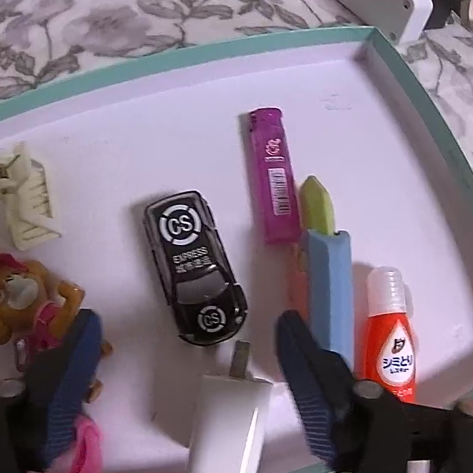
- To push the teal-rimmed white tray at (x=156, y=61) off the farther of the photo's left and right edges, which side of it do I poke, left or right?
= left
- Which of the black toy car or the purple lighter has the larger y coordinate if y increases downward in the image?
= the black toy car
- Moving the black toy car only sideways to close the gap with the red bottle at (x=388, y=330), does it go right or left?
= right
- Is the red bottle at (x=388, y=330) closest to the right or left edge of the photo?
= right
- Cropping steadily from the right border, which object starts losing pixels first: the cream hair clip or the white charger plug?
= the white charger plug
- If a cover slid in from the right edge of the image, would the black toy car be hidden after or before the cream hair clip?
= before
